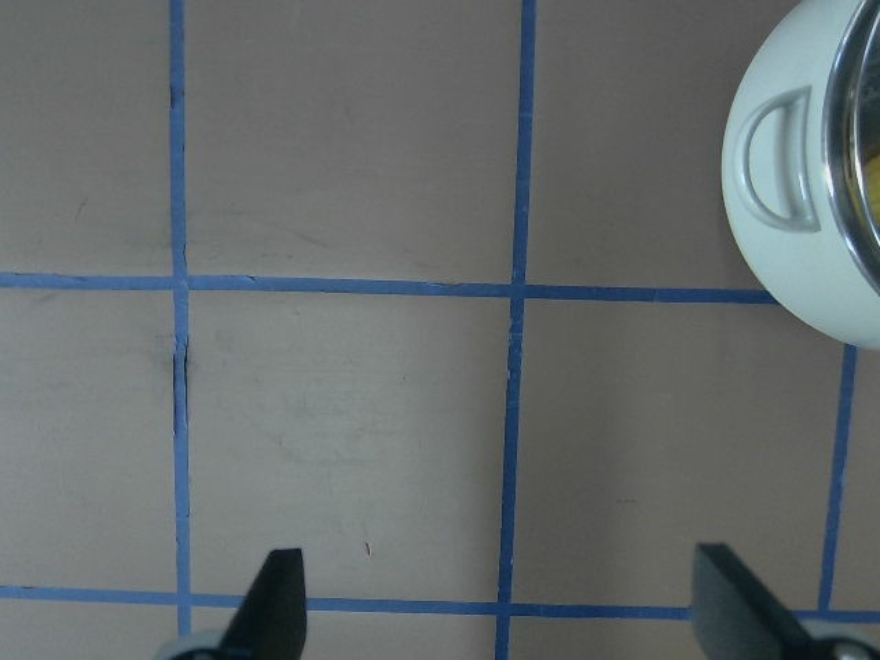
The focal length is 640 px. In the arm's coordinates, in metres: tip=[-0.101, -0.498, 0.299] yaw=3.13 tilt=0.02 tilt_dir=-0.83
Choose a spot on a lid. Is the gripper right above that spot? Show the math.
Lid: at (850, 136)
Going straight down, the gripper lands at: (467, 375)
Error right in the picture ≈ 0.184 m
Error up in the picture ≈ 0.137 m
Picture right, in the arm's axes = (cos(yaw), sin(yaw)) = (cos(3.13), sin(3.13)) = (-1.000, 0.012)
Picture up, in the arm's axes = (-sin(yaw), cos(yaw)) = (-0.012, -1.000)
Move = error right × picture right + error up × picture up = 0.184 × (-1.000, 0.012) + 0.137 × (-0.012, -1.000) = (-0.186, -0.135) m
Target = tip + move = (-0.101, -0.498) + (-0.186, -0.135) = (-0.287, -0.633) m
Length of the move = √((-0.186)² + (-0.135)²) = 0.230 m
Lined up (within 0.02 m)? 0.230 ≥ 0.02, so no
